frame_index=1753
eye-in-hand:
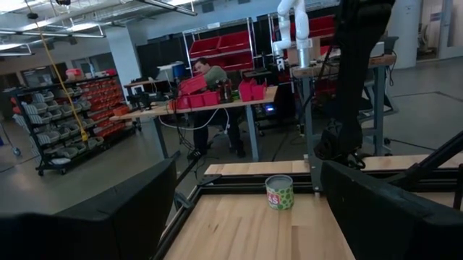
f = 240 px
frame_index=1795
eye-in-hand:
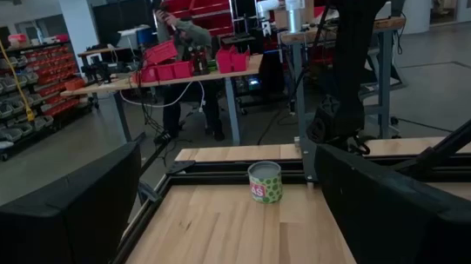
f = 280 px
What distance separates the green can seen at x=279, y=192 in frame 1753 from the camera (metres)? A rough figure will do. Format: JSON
{"value_m": 0.53}
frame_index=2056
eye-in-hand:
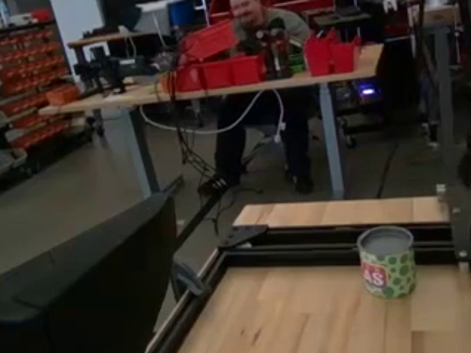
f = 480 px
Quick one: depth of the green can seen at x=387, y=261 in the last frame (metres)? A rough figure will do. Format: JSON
{"value_m": 0.53}
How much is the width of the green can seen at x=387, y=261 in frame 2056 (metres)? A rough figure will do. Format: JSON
{"value_m": 0.06}
